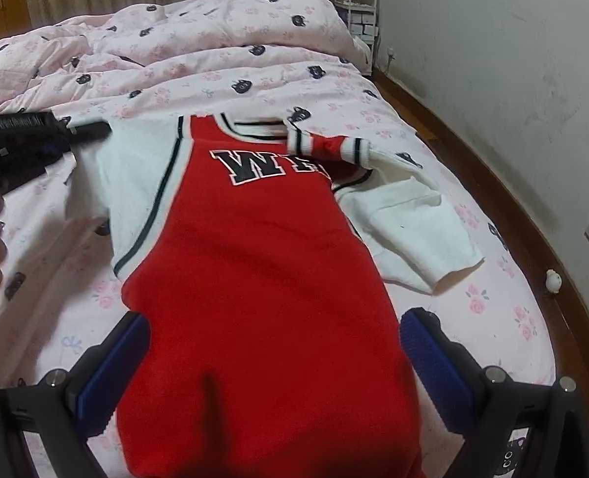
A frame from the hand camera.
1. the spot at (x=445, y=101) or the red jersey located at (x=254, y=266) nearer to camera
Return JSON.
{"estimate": "red jersey located at (x=254, y=266)"}
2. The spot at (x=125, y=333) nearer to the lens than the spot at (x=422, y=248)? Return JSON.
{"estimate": true}
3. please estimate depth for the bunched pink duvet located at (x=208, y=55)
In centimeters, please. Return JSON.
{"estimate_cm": 44.4}
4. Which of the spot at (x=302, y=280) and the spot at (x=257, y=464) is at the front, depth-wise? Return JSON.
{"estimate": "spot at (x=257, y=464)"}
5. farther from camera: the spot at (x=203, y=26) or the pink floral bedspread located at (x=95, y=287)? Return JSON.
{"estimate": "spot at (x=203, y=26)"}
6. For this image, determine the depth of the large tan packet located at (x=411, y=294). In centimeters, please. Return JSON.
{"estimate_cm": null}
